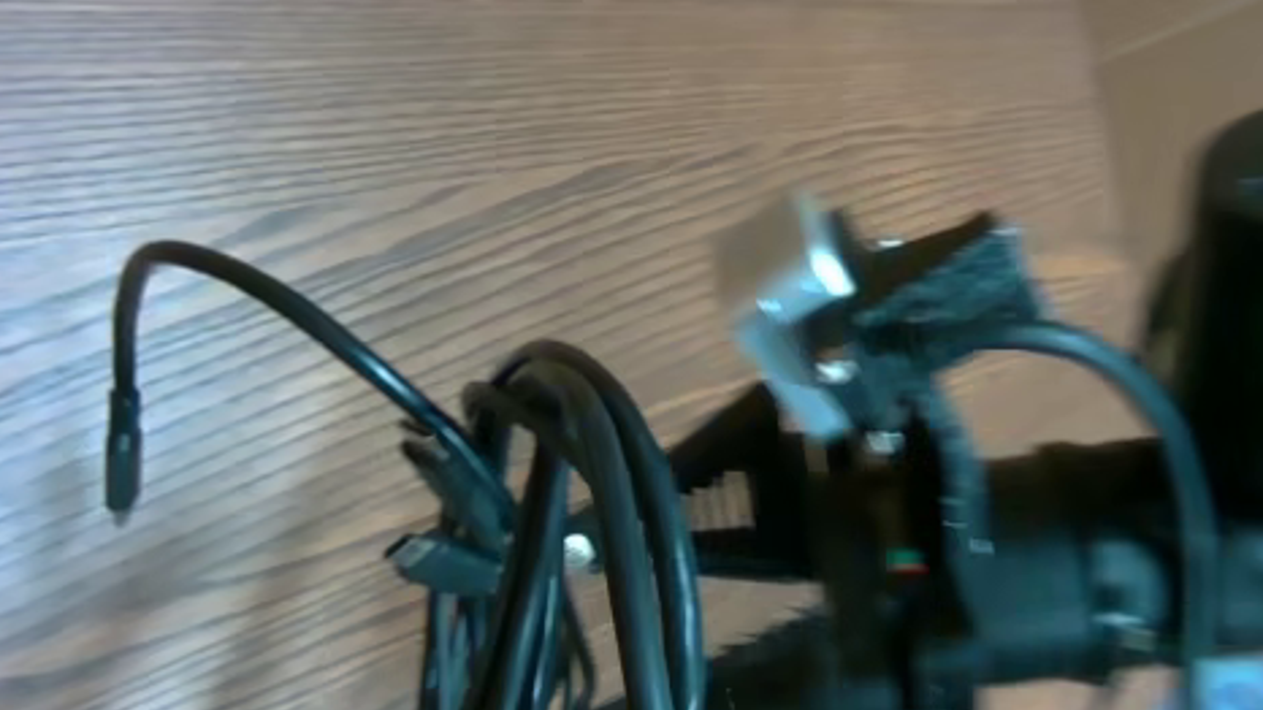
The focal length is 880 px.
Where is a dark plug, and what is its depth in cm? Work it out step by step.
Position in the image: (117, 415)
Edges: (123, 391), (123, 521)
Size in pixels = 521 - 391 = 130 px
True size ≈ 4.3 cm
Depth = focal length * true size / size in pixels = 880 * 4.3 / 130 = 29.1 cm
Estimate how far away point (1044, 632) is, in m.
0.195
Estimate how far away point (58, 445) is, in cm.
28.1
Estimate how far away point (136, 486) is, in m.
0.294
